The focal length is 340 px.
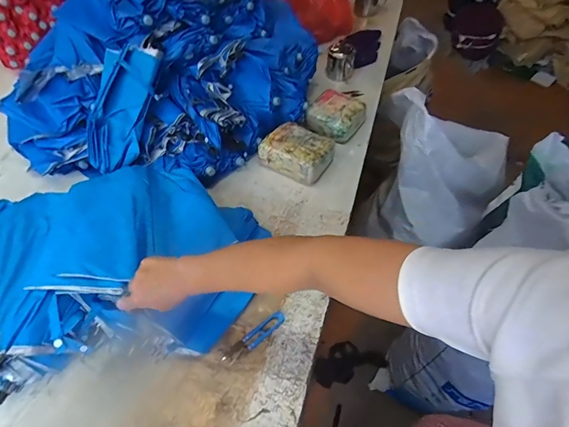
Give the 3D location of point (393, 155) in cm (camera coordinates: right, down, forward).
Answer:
(48.7, -26.1, 154.2)

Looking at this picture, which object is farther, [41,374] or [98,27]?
[98,27]

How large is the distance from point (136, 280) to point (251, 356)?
223 mm

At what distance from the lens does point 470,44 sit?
76.84 inches

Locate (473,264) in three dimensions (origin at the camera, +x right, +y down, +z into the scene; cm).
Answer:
(14.1, 3.8, 25.8)

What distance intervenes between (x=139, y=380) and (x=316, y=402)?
83.6cm

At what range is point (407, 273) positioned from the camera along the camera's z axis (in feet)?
0.931

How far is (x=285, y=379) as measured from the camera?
0.544 meters

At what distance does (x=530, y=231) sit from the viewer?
2.211 feet

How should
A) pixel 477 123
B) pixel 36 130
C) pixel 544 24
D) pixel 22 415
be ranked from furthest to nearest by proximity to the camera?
pixel 477 123 → pixel 544 24 → pixel 36 130 → pixel 22 415

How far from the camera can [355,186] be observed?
0.768m

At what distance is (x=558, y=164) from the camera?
884 mm

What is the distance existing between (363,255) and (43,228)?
0.593 m

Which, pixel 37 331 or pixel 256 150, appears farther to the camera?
pixel 256 150

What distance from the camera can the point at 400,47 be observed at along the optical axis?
1.487m

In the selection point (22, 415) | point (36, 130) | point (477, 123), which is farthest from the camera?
point (477, 123)

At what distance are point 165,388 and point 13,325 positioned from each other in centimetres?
24.8

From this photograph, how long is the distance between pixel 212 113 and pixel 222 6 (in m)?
0.334

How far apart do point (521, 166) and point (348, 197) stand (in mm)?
1484

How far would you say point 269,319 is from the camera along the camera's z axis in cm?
59.9

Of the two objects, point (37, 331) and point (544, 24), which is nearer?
point (37, 331)

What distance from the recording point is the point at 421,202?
1.014 m

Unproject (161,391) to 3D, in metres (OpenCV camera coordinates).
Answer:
(-0.190, 0.274, 0.531)
